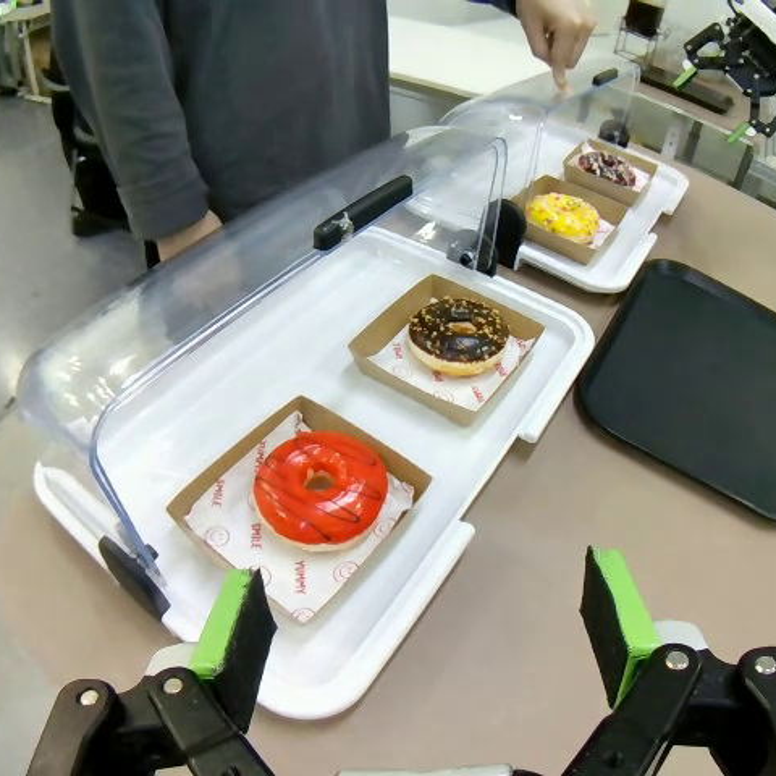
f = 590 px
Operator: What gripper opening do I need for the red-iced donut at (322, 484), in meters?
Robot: ~0.090 meters
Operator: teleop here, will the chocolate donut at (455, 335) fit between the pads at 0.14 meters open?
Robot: yes
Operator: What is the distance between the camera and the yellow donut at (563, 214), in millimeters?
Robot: ~692 millimeters
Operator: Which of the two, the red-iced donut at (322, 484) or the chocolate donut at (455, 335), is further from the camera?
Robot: the chocolate donut
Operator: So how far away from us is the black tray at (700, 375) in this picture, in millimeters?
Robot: ~567 millimeters
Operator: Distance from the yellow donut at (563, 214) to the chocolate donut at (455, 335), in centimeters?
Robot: ~28.4 centimeters
